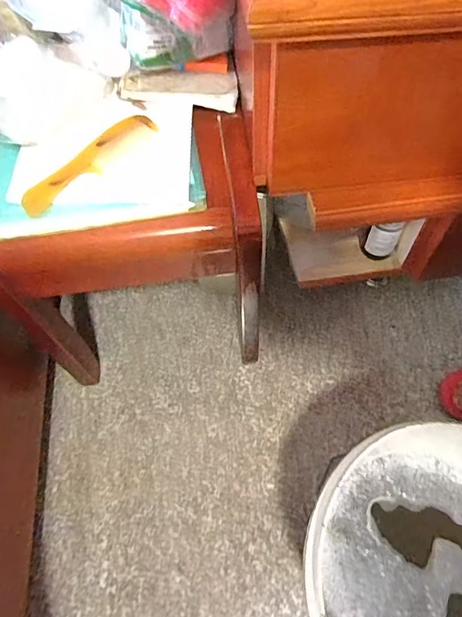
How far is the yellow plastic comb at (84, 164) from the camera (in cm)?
51.4
